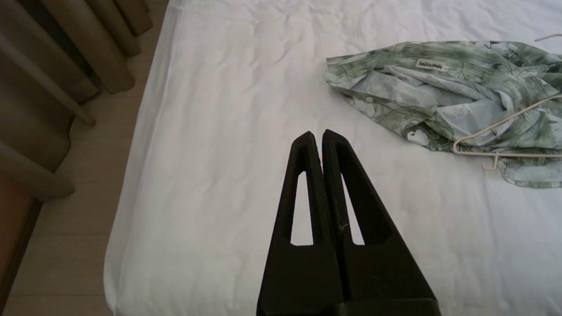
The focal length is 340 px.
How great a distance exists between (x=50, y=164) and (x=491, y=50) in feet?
4.861

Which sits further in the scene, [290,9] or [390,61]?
[290,9]

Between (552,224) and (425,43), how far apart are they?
0.355 m

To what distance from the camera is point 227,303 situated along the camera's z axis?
495 mm

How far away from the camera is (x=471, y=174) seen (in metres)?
0.536

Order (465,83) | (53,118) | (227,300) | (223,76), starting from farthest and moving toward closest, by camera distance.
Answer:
(53,118) > (223,76) > (465,83) > (227,300)

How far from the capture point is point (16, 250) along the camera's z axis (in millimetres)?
1191

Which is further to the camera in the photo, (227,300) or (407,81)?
(407,81)

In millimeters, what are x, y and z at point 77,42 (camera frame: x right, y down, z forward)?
(-736, -420, 1221)

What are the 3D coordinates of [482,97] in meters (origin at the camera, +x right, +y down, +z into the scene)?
(0.344, -0.104, 0.560)

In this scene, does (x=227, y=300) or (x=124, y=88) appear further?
(x=124, y=88)

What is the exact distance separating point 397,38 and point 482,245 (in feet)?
1.427

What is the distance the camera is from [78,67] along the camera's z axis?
1.346 metres

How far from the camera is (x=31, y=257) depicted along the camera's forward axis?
47.73 inches

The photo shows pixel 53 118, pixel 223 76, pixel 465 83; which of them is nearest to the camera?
pixel 465 83

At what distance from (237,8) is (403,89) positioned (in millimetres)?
440

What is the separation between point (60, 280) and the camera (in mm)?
1152

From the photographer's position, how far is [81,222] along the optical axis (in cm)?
125.6

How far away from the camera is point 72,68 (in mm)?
1288

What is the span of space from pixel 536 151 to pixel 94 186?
1.401m

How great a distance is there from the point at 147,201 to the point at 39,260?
3.096 ft

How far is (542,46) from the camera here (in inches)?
24.99

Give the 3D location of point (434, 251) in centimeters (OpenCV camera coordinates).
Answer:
(22.9, 13.9, 49.1)
